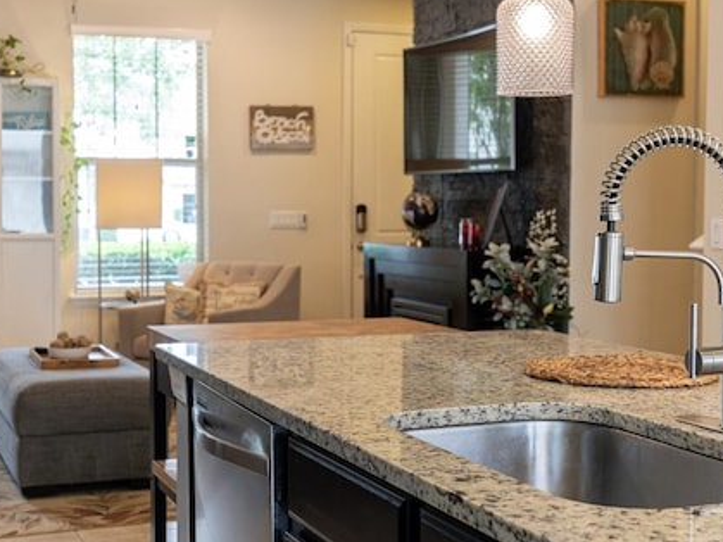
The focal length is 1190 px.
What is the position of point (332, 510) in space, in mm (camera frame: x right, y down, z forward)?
(-42, 349, 1754)

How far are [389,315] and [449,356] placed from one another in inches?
161

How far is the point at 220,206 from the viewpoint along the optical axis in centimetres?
808

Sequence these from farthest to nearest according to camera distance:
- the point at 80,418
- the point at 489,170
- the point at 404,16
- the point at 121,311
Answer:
the point at 404,16
the point at 121,311
the point at 489,170
the point at 80,418

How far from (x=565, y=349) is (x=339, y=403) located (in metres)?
0.86

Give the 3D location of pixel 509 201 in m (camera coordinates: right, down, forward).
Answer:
(0.75, -0.35, 5.99)

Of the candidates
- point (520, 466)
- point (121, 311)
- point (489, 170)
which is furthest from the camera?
point (121, 311)

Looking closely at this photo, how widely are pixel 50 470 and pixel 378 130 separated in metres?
4.05

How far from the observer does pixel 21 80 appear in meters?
7.31

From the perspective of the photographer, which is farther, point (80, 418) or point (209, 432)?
point (80, 418)

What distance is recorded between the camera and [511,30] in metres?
2.81

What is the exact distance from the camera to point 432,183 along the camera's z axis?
6.93 m

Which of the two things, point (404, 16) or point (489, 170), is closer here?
point (489, 170)

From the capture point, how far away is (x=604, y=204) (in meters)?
1.75

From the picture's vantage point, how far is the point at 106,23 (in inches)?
306

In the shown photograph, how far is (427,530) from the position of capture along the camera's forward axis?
1.44 meters

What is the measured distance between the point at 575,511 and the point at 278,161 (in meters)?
7.08

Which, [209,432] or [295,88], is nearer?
[209,432]

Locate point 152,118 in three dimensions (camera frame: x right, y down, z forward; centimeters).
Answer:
(-138, -101, 797)

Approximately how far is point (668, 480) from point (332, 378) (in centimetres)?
69

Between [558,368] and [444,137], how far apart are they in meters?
4.29

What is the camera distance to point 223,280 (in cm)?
727

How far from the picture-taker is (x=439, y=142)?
648 centimetres
